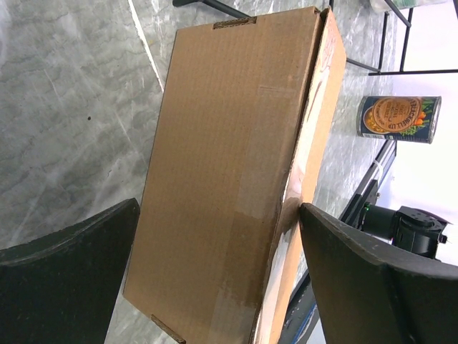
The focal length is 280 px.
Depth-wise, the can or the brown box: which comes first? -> brown box
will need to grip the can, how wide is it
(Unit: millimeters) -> 70
